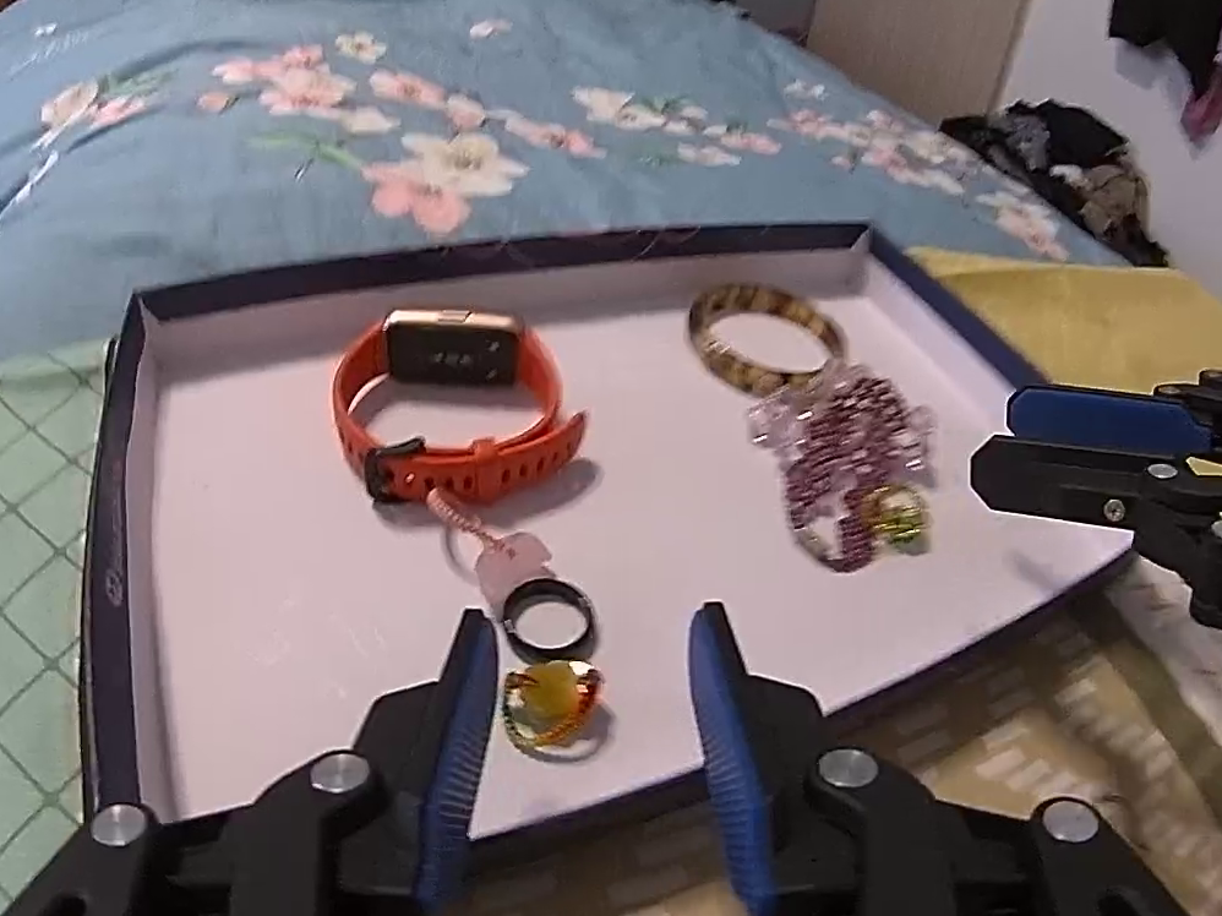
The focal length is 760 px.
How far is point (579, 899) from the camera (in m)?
0.130
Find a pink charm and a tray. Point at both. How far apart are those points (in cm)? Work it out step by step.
Pink charm: at (511, 562), depth ≈ 17.9 cm
Tray: at (260, 600), depth ≈ 17.0 cm
Offset across the image ≈ 6.3 cm
Depth offset = 17.9 - 17.0 = 0.9 cm
Distance = √(offset across the image² + depth offset²) = √(6.3² + 0.9²) = 6.4 cm
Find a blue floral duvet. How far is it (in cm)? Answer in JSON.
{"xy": [225, 92], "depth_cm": 52.7}
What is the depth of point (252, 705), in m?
0.149
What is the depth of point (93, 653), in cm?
11.8
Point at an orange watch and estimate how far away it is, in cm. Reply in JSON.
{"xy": [415, 347], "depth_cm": 22.4}
